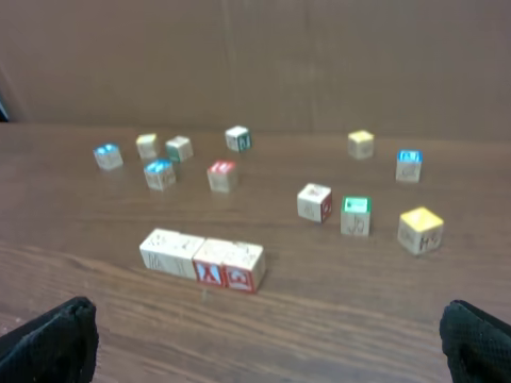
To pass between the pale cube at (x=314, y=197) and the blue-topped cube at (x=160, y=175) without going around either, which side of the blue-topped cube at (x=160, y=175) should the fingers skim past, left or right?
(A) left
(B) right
(B)
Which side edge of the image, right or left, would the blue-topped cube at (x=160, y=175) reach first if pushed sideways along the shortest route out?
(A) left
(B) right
(A)
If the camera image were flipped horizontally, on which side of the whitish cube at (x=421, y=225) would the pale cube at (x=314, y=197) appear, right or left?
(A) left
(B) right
(B)
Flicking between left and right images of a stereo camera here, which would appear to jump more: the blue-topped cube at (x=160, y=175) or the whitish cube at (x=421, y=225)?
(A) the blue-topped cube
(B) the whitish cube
(B)
